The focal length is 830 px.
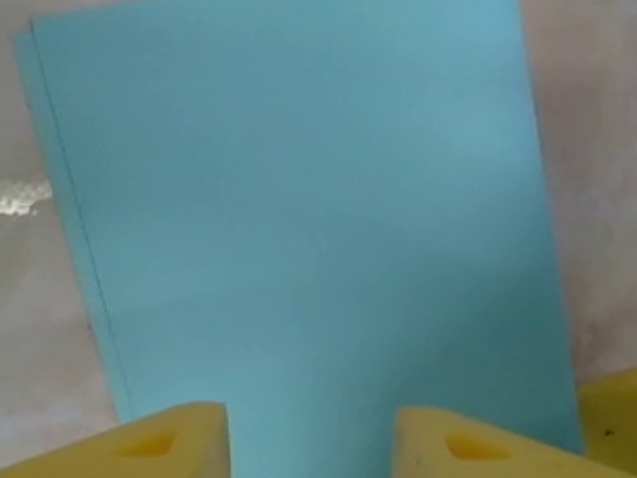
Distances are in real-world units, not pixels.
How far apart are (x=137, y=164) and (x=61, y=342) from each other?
0.03 m

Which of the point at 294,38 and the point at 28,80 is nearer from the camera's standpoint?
the point at 28,80

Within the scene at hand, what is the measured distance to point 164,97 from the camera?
0.405 feet

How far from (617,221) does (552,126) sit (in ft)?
0.12

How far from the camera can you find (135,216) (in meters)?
0.12

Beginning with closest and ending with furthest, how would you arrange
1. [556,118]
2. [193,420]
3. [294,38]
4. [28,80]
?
1. [193,420]
2. [28,80]
3. [294,38]
4. [556,118]

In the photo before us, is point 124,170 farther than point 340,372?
No

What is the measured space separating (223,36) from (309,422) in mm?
65

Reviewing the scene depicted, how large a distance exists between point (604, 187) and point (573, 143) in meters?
0.02

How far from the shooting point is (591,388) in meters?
0.19

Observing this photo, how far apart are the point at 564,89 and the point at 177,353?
11.6 cm

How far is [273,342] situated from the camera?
0.452ft

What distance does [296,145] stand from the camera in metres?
0.13

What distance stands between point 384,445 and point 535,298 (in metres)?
0.04

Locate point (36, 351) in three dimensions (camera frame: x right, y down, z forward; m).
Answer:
(-0.039, 0.015, 0.116)

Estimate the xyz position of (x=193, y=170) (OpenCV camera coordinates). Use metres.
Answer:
(-0.019, -0.011, 0.128)

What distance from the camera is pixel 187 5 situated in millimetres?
124

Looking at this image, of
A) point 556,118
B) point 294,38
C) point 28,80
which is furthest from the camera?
point 556,118

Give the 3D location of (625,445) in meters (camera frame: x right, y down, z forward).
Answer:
(0.068, 0.045, 0.190)

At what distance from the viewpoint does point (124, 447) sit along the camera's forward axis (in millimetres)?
81

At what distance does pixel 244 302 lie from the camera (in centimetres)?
13.4

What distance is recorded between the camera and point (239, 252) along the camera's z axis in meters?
0.13

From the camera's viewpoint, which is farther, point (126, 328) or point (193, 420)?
point (126, 328)
